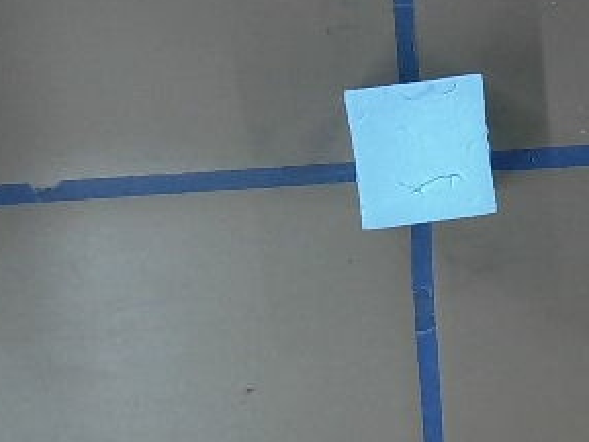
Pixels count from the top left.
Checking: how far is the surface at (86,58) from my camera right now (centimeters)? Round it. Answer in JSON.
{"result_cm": 48}
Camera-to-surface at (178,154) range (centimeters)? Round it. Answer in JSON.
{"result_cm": 48}
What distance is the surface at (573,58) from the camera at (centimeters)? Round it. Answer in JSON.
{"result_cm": 45}
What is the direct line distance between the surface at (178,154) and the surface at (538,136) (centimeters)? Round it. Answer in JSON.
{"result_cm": 18}
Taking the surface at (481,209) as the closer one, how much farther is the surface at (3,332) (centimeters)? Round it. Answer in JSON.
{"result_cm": 10}
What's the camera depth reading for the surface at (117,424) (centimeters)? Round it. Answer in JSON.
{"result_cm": 50}
